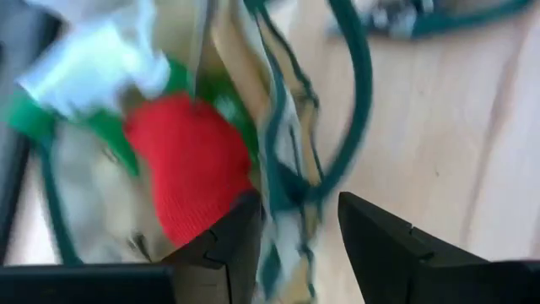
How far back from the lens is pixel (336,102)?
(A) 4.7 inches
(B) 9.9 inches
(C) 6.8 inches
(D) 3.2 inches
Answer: B
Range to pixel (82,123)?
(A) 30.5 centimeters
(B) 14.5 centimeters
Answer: B
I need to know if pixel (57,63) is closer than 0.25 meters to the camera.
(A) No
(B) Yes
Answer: B
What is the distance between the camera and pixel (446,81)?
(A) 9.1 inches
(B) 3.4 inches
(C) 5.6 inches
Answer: A
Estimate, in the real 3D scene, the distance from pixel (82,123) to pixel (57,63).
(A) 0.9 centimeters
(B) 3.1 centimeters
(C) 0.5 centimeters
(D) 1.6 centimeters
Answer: B
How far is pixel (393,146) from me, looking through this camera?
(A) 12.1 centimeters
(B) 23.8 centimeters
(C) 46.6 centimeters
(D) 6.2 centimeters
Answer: B
